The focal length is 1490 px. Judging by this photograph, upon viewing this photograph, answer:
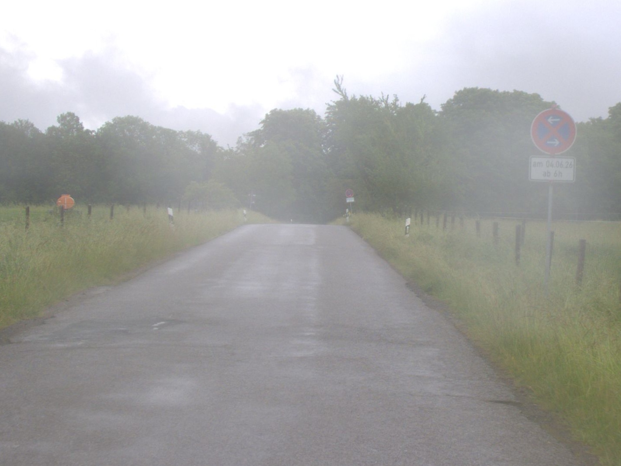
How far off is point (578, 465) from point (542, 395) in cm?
364

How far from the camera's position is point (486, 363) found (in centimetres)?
1463

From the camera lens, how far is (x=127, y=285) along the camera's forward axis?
24.7 metres

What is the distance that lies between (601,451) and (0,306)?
9133 millimetres

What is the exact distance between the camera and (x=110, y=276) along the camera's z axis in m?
25.5

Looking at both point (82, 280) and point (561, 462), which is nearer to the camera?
point (561, 462)

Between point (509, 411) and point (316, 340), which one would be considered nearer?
point (509, 411)

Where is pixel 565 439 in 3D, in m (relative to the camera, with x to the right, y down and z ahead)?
(1.80, 1.45, 10.47)

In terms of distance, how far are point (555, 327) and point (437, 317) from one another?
6.57 metres

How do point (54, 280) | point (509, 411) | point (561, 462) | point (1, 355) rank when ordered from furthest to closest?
1. point (54, 280)
2. point (1, 355)
3. point (509, 411)
4. point (561, 462)

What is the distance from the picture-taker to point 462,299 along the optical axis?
76.4ft

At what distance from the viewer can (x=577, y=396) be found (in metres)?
12.1

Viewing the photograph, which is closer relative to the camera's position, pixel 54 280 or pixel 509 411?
pixel 509 411

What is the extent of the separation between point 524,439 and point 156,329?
7177 millimetres

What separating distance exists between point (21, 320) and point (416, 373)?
583 cm

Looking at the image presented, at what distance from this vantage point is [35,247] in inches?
1032

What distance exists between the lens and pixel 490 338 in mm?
17280

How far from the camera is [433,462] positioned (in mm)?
8893

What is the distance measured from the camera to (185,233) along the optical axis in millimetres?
38568

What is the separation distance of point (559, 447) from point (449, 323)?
873 cm

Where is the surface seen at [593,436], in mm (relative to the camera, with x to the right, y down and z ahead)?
(2020, 1439, 10587)

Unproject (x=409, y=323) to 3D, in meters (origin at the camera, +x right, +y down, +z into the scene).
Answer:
(1.21, 1.10, 18.26)

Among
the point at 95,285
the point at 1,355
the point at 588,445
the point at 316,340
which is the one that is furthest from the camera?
the point at 95,285
